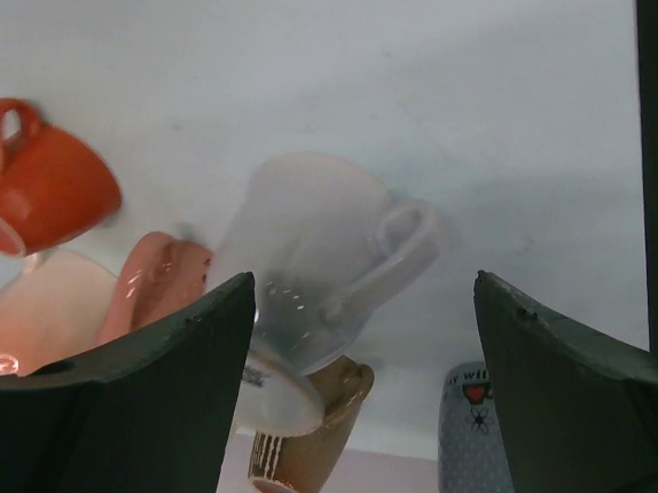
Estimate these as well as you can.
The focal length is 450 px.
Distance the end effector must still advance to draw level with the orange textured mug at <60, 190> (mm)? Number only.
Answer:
80
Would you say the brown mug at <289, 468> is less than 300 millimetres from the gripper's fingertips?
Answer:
yes
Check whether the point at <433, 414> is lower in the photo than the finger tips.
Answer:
yes
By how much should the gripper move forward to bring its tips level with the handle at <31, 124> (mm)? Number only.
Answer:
106
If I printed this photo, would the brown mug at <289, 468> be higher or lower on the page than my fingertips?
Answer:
lower
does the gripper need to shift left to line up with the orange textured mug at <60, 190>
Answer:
yes
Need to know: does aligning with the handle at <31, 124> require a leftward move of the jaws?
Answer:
yes
